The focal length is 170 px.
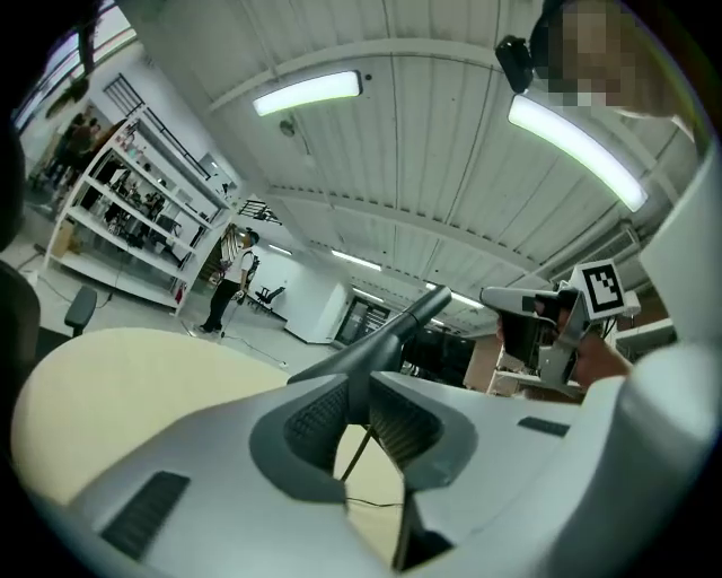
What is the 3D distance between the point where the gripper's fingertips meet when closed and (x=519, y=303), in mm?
178

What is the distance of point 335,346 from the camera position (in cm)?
513.9

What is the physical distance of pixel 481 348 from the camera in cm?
433.6

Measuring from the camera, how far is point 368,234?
3.354 meters

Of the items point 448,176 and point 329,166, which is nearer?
point 448,176

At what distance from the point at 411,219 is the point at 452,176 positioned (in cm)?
84.8

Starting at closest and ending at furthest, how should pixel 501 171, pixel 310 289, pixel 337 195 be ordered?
pixel 501 171, pixel 337 195, pixel 310 289

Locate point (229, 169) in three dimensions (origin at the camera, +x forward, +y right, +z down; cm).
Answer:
(530.5, -556.1, -503.7)

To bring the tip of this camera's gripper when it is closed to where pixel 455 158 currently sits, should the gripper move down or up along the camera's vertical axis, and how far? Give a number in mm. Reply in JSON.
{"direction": "up", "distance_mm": 1326}

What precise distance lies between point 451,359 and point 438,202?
2.266 meters

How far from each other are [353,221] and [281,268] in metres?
3.605

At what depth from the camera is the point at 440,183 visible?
5.465 ft

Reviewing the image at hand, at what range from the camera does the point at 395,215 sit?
2341mm

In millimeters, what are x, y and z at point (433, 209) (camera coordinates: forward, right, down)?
(2068, 967, -1060)

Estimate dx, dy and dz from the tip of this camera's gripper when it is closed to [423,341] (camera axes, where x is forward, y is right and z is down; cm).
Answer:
(281.4, 111.9, 90.0)

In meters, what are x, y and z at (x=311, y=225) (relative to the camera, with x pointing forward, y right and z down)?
(4.008, -1.217, -1.575)

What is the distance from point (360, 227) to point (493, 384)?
3.867m

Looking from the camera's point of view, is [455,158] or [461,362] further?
[461,362]

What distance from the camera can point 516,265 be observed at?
1.875 m

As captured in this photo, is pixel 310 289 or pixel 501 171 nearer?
pixel 501 171

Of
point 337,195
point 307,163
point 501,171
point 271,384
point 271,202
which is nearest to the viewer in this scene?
point 271,384

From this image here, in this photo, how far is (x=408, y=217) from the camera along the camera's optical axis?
229.6 centimetres

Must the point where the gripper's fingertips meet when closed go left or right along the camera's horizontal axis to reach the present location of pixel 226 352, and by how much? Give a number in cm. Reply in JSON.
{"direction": "left", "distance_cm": 67.5}

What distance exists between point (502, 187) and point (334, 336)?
5.263 m

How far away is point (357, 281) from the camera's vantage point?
5.413m

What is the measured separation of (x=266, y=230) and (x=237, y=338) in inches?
160.00

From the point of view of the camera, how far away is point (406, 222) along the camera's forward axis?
2.279m
